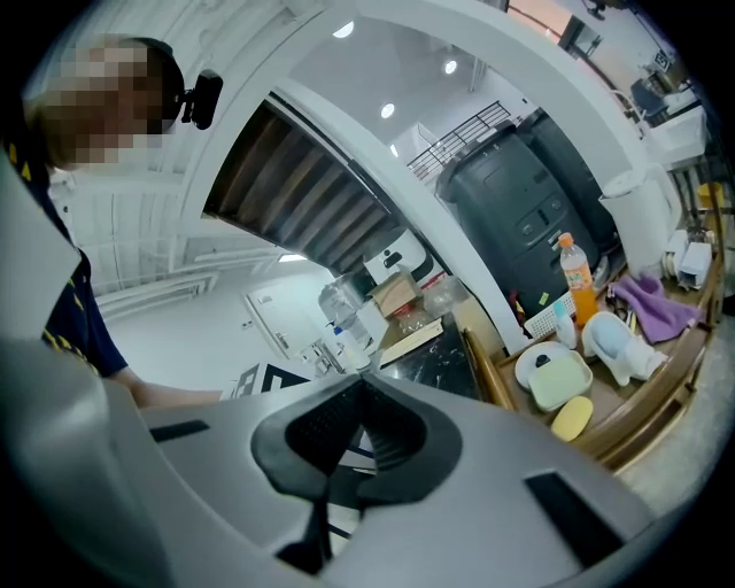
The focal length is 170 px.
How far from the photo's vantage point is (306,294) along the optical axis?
3845mm

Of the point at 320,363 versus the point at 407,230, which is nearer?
the point at 320,363

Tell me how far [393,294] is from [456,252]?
65.1 centimetres

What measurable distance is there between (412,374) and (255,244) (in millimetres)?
3012

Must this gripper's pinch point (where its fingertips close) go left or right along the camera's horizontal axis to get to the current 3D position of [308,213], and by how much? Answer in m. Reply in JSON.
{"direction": "left", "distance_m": 0.691}

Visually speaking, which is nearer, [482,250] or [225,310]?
[482,250]

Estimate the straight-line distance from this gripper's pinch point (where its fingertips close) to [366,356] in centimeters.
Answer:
51.1

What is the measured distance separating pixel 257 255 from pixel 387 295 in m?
2.413

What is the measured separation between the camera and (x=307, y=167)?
1484 millimetres

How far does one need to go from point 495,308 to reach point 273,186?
215.7 cm

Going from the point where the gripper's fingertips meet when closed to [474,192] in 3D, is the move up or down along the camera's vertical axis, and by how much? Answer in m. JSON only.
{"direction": "up", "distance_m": 0.527}

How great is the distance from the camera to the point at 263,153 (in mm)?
1242

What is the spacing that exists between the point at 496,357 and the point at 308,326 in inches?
130.30

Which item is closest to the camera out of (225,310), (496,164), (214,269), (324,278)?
(496,164)

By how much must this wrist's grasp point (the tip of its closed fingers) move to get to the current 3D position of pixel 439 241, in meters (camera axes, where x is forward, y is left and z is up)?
(0.561, -0.302, 0.253)

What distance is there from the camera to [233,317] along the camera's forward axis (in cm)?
234.5

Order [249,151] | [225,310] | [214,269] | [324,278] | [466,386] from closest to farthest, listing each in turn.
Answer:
[466,386]
[249,151]
[214,269]
[225,310]
[324,278]

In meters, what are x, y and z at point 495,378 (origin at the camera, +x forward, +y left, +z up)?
(0.256, -0.235, -0.161)

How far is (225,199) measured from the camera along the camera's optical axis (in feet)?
4.522

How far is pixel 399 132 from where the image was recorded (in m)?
4.517

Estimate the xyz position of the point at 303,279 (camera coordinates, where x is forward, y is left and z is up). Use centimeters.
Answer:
(405.5, 152.9, 26.1)

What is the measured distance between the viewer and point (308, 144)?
134.2 centimetres

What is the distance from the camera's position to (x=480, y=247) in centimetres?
85.1

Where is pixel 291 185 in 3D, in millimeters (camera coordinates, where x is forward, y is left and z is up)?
(1591, 802, 1111)

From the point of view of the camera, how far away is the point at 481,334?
2.206 ft

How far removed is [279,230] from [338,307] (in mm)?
1260

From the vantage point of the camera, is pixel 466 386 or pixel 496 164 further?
pixel 496 164
